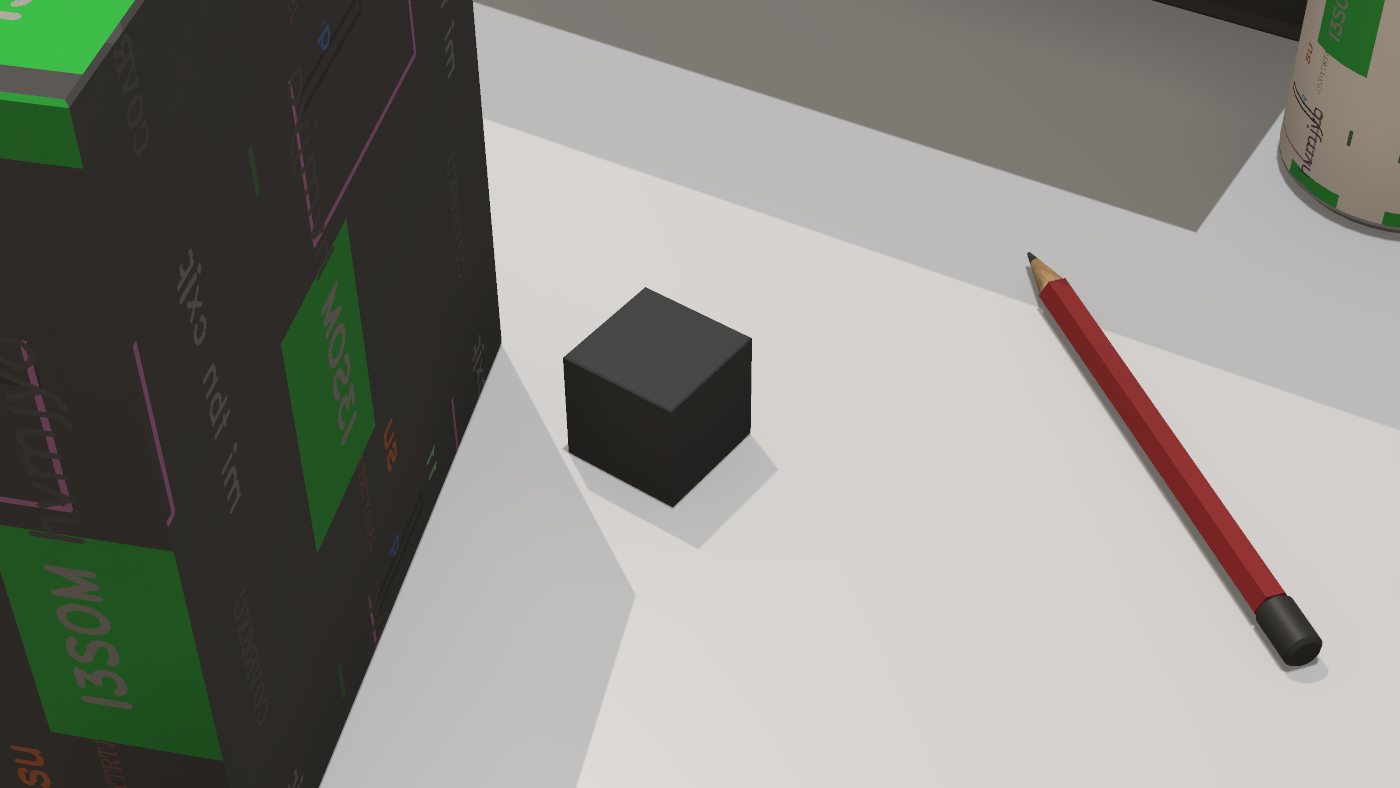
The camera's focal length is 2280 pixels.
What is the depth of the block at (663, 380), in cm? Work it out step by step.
Actual span ~ 4.3 cm
Endpoints: (614, 475), (700, 313)
Apparent span = sqrt((700 - 614)**2 + (475 - 313)**2) = 183 px
Distance = focal length * actual span / apparent span = 2280 * 4.3 / 183 = 53.6 cm
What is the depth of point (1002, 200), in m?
0.620
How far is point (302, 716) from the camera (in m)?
0.457
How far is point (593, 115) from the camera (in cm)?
64.9
